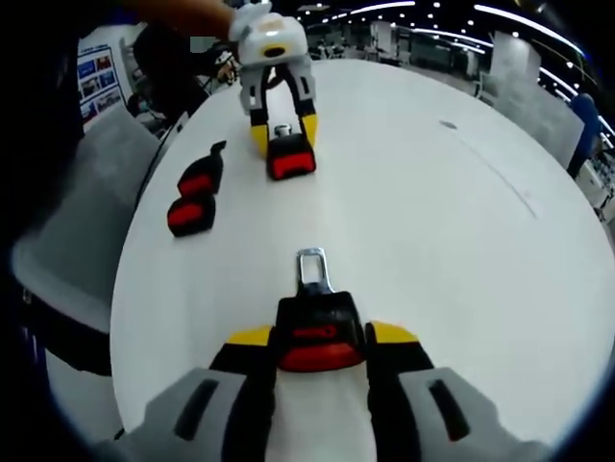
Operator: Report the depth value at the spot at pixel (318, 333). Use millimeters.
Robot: about 98 mm
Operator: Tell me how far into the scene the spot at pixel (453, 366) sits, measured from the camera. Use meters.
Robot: about 0.093 m
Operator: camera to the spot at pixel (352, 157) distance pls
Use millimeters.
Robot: about 234 mm
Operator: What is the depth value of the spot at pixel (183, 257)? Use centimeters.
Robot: about 17.1 cm
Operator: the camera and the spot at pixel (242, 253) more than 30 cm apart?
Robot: no
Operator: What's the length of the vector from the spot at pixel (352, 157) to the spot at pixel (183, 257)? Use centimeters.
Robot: about 22.2 cm
